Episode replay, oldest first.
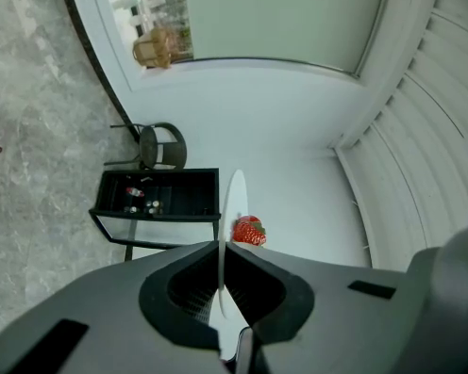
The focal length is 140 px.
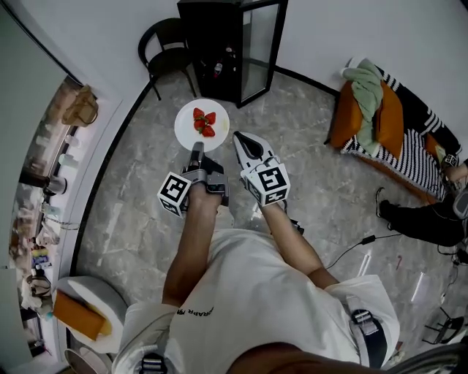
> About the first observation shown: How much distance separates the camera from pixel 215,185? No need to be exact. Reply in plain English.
Roughly 1022mm from the viewpoint.
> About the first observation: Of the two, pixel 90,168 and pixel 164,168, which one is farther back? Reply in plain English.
That would be pixel 164,168.
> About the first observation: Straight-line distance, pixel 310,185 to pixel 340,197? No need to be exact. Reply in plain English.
470mm
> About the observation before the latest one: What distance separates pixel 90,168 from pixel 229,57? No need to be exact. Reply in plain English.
Somewhere around 1546mm.
